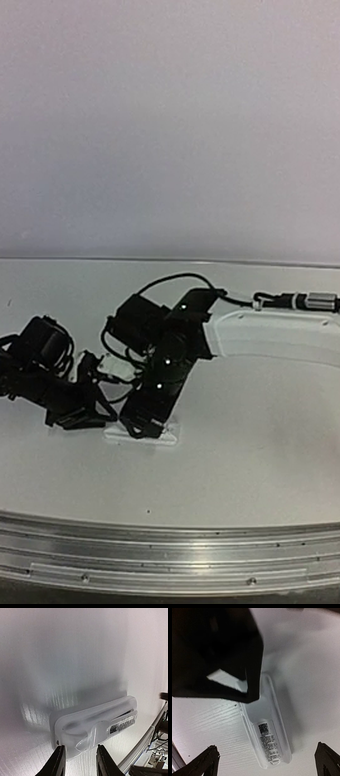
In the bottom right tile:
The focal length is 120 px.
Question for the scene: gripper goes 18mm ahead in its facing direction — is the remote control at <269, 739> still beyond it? Yes.
